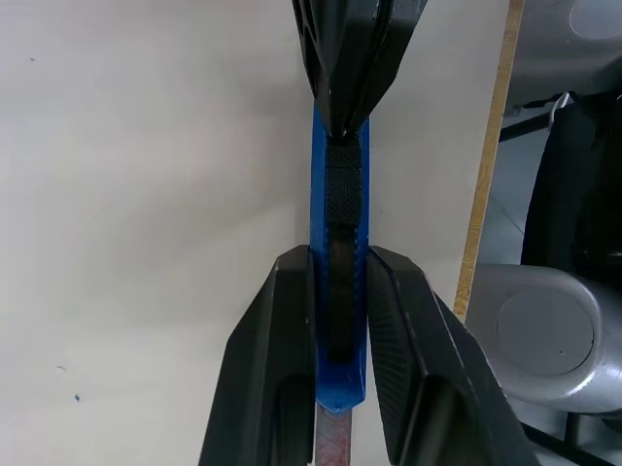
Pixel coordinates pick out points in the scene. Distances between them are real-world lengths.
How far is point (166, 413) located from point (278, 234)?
58 millimetres

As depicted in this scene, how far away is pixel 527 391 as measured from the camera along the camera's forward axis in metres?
0.251

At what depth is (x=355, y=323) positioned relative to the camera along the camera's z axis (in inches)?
3.48

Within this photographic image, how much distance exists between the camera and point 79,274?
0.348 ft

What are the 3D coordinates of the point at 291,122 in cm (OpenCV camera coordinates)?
(-0.5, -3.3, 11.1)

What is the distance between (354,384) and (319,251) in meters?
0.032

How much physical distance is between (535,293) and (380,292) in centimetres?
23.3

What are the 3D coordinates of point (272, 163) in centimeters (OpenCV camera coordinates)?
(-1.0, -2.1, 11.0)

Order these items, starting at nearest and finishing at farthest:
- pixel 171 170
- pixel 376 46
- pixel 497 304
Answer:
pixel 376 46, pixel 171 170, pixel 497 304

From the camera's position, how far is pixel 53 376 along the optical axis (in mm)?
104

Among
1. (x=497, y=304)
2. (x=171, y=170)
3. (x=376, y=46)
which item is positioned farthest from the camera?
(x=497, y=304)

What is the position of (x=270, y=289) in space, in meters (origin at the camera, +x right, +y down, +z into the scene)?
(-0.007, 0.011, 0.074)

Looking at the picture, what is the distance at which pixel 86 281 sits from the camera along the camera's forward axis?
10.6 cm

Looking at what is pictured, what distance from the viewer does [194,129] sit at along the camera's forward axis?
0.111m

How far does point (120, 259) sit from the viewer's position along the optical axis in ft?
0.351

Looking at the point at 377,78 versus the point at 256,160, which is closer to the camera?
the point at 377,78

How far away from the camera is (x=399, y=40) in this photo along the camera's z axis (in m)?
0.070

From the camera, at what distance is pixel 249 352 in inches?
2.55

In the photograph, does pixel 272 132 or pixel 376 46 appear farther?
pixel 272 132

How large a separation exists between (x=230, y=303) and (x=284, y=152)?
0.149 feet

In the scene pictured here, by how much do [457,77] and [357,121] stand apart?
50mm

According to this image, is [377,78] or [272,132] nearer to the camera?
[377,78]
